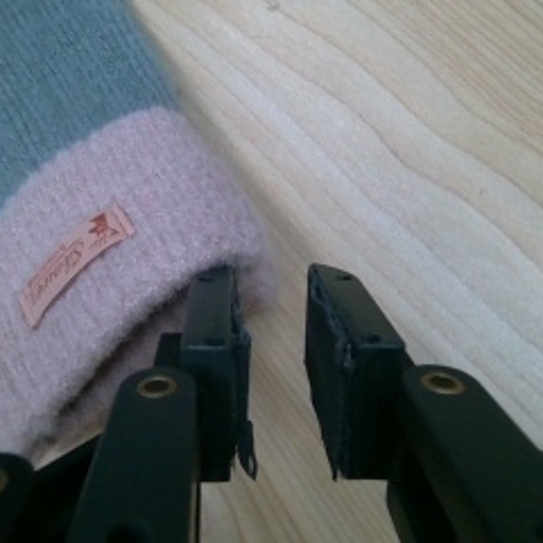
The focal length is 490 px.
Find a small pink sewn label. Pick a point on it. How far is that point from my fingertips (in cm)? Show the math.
Where the fingertips would meet: at (268, 299), depth ≈ 11.2 cm
Small pink sewn label: at (105, 231), depth ≈ 10.9 cm
Forward = object depth − fingertip depth = 10.9 − 11.2 = -0.3 cm
Right of the fingertips ≈ -3.6 cm
Down from the fingertips ≈ -1.5 cm
Distance = √(forward² + right² + down²) = √((-0.3)² + (-3.6)² + (-1.5)²) = 3.9 cm
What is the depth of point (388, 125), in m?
0.152
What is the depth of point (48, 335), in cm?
10.5
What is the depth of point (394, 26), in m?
0.160
